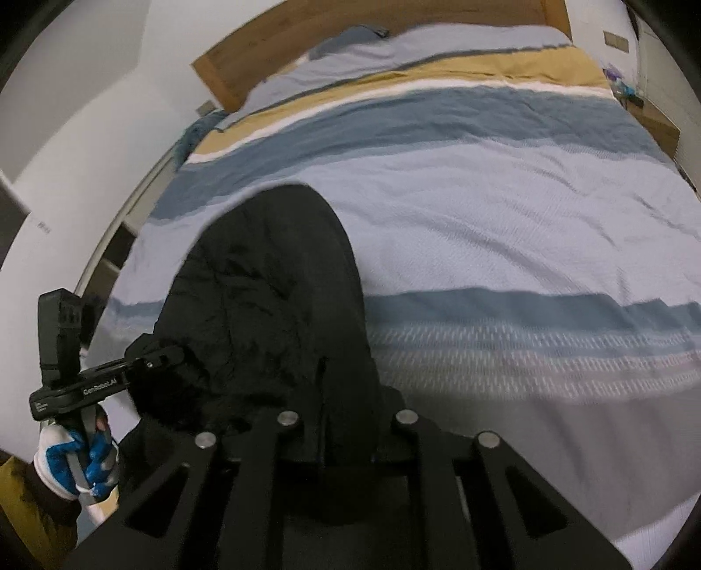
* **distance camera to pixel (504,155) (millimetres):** 336
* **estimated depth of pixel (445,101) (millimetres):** 477
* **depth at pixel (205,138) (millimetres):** 999
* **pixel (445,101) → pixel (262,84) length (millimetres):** 927
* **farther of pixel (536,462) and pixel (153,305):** pixel (153,305)
